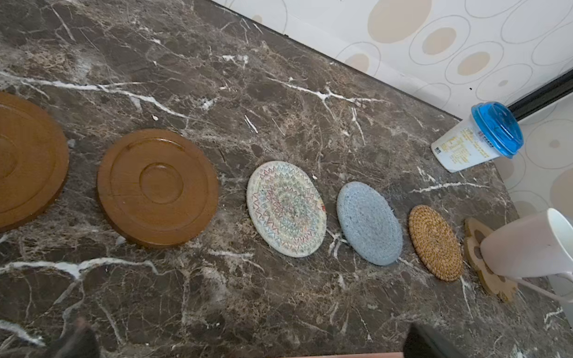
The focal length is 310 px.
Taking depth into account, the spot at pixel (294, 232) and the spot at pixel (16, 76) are 0.298 meters apart.
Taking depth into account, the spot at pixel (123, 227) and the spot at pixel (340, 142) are 0.327 meters apart.
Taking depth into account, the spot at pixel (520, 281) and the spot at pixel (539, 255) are 0.065 meters apart.
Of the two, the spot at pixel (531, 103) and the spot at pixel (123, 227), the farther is the spot at pixel (531, 103).
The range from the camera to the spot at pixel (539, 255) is 0.475 meters.
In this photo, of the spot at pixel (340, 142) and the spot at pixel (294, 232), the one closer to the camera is the spot at pixel (294, 232).
